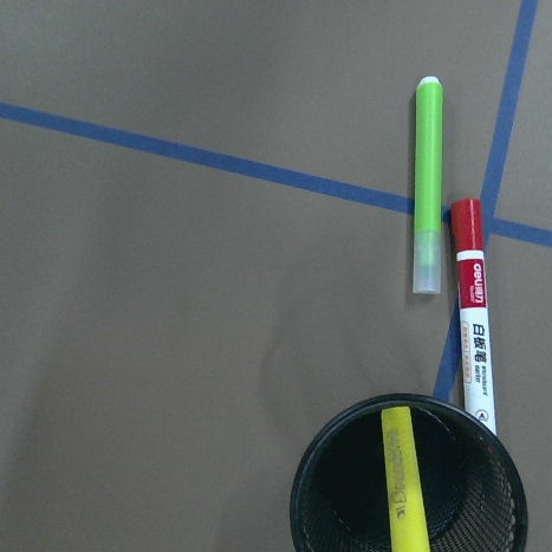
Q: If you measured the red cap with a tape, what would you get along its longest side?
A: Around 3.0 cm
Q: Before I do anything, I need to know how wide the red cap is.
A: Around 1.6 cm
